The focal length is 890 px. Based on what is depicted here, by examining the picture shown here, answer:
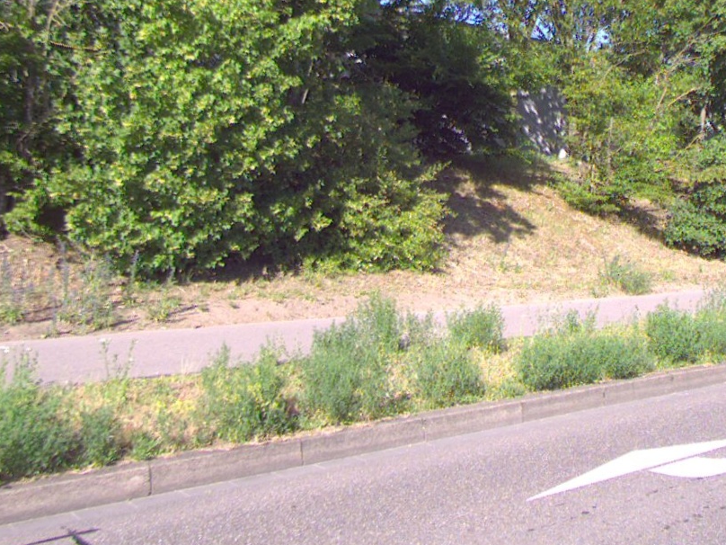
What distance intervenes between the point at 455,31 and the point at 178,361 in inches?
397

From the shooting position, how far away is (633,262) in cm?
1493

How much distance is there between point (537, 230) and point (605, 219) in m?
2.37

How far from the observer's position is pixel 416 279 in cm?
1274

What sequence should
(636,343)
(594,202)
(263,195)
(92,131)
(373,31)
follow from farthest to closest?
(594,202) > (373,31) > (263,195) > (92,131) > (636,343)

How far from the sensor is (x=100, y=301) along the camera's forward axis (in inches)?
381

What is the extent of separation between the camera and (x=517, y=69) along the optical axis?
16312mm

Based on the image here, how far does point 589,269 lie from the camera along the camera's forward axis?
15.0 meters

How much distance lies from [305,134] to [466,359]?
183 inches

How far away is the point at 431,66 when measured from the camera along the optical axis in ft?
55.3

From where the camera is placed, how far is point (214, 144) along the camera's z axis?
35.3 ft

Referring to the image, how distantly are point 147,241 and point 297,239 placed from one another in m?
2.57

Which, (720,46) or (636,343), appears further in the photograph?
(720,46)

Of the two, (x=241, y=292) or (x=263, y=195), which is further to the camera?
(x=263, y=195)

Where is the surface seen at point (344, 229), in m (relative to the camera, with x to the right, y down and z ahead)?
(-0.25, -0.61, 13.28)

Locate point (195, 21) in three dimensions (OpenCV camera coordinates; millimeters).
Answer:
(-1882, -2736, 10114)

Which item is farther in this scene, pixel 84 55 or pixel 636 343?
pixel 84 55

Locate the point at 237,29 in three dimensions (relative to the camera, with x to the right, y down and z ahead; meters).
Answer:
(-1.51, -2.83, 10.79)

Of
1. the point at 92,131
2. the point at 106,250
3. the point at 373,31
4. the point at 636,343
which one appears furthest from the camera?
the point at 373,31

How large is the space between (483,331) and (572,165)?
1370 cm

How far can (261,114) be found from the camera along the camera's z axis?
1056 cm

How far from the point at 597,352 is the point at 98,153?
582cm

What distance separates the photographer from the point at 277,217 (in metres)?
11.4
